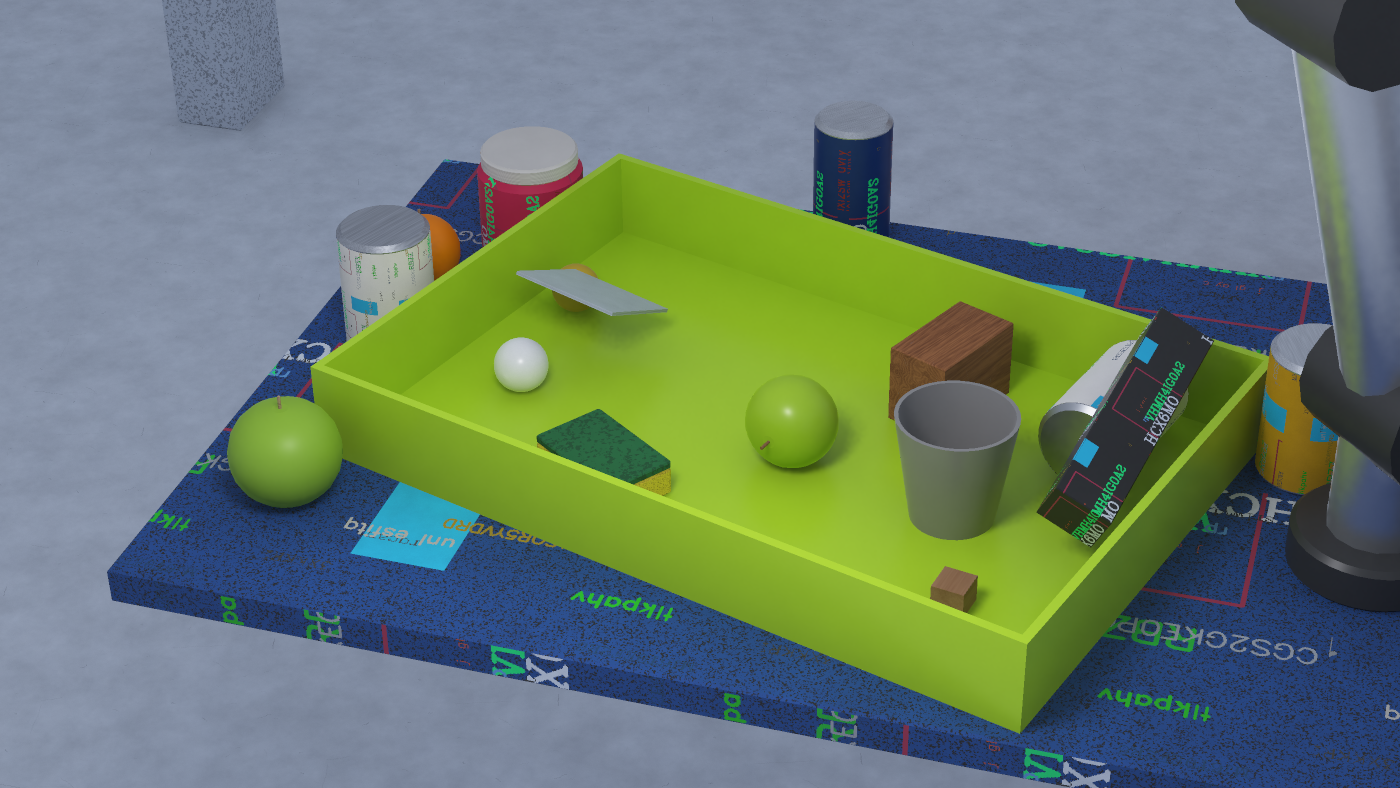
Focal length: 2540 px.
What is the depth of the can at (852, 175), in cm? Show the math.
Physical span ≈ 10.4 cm
Edges: (851, 225), (854, 101)
Apparent span = √((854 − 851)² + (225 − 101)²) = 124 px
Distance from the camera = focal length × physical span / apparent span = 2540 × 10.4 / 124 = 213.0 cm
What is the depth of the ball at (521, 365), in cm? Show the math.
Physical span ≈ 4.1 cm
Edges: (521, 338), (521, 391)
Apparent span = 391 − 338 = 53 px
Distance from the camera = focal length × physical span / apparent span = 2540 × 4.1 / 53 = 196.5 cm
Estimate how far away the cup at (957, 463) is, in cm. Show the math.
Physical span ≈ 11.6 cm
Edges: (957, 381), (957, 539)
Apparent span = 539 − 381 = 158 px
Distance from the camera = focal length × physical span / apparent span = 2540 × 11.6 / 158 = 186.5 cm
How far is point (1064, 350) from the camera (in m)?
1.993
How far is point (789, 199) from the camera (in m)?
4.006
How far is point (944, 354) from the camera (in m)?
1.914
